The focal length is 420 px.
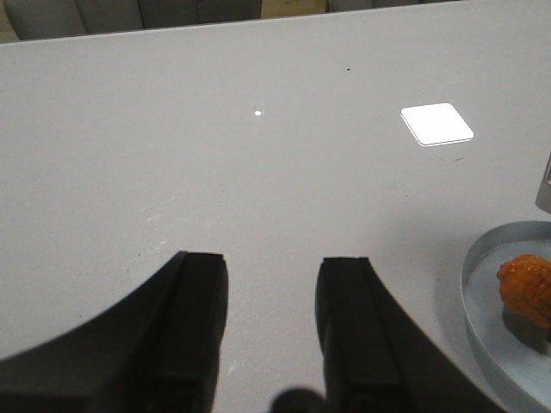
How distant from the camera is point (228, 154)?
0.504 meters

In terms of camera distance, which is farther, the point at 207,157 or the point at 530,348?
the point at 207,157

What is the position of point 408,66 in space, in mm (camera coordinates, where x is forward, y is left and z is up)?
(639, -199, 182)

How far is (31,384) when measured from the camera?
61mm

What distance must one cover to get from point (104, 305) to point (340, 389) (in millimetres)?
336

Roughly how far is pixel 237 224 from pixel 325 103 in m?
0.236

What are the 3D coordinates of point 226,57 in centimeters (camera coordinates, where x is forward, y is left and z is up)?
(66.3, 7.7, 20.4)

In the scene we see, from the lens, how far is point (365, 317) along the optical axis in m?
0.090

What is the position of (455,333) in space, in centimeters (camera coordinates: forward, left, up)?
(34.8, -14.7, -11.9)

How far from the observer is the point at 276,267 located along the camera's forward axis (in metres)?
0.393

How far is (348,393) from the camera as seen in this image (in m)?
0.073

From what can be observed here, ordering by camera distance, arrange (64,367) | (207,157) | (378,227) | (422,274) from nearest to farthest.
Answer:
(64,367) → (422,274) → (378,227) → (207,157)

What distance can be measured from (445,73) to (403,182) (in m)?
0.250

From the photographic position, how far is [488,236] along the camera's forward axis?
0.401 m

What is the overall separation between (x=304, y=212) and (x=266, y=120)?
165mm

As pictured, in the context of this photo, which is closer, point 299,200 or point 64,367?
point 64,367

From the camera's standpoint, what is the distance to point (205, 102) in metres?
0.579

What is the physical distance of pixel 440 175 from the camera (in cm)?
47.6

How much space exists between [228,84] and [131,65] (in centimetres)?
16.1

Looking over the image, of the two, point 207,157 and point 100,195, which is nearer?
point 100,195

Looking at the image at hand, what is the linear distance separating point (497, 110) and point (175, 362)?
58.9 centimetres

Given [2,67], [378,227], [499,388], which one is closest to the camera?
[499,388]

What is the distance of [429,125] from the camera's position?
0.540 metres
